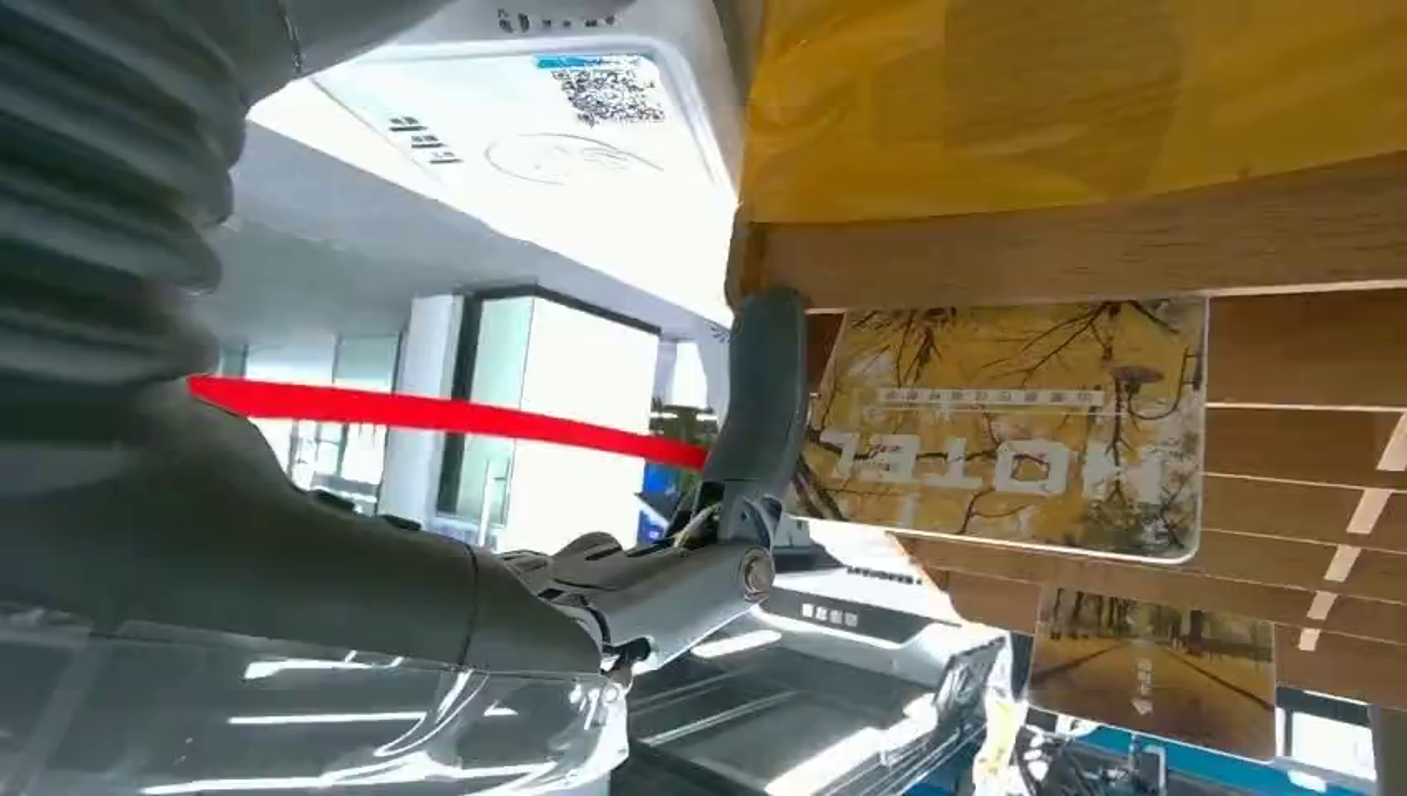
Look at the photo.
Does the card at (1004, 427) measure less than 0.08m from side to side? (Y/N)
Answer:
Y
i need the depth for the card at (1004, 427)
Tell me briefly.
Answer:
Depth: 0.100m.
